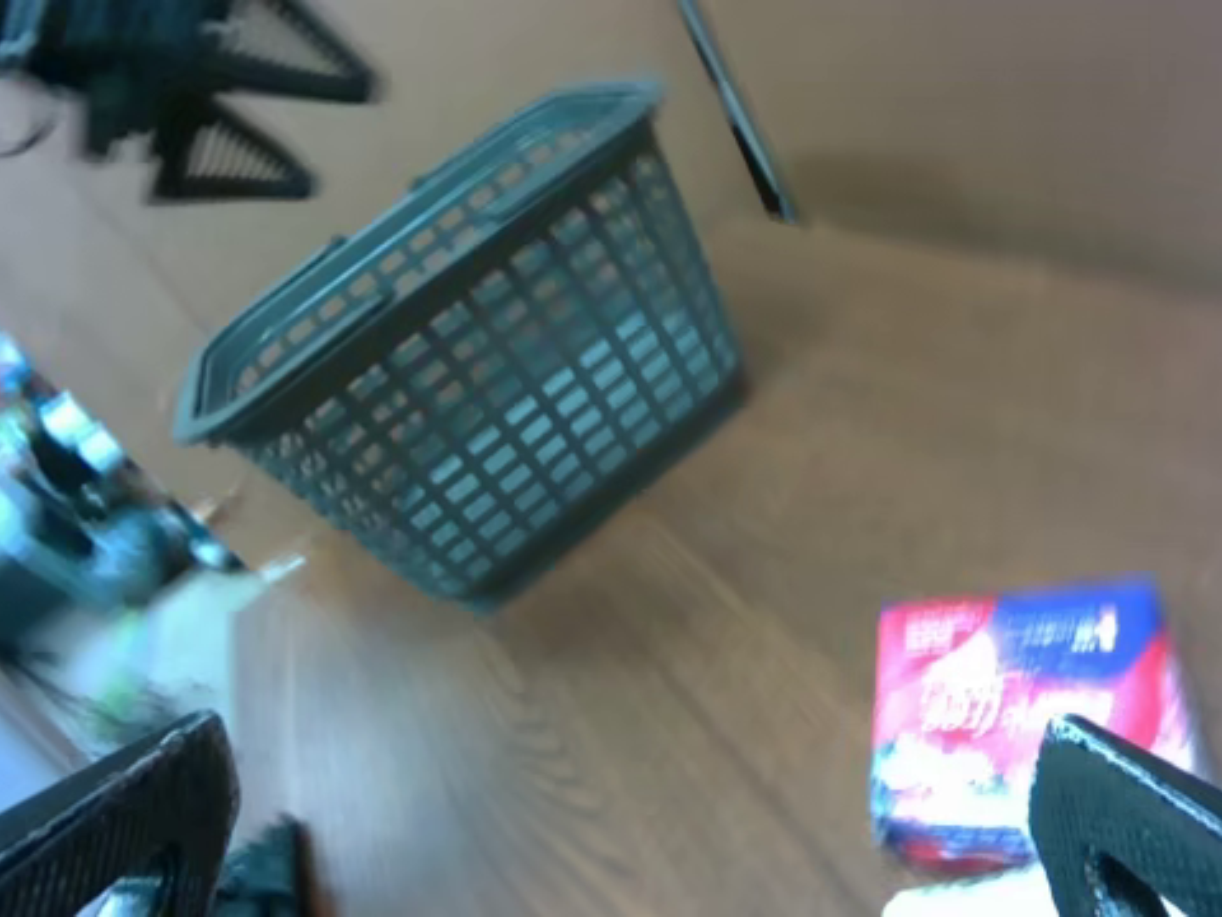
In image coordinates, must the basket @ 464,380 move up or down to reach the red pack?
down
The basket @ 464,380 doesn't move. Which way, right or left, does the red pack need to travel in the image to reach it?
left
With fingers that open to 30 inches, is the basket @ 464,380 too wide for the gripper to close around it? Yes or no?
no
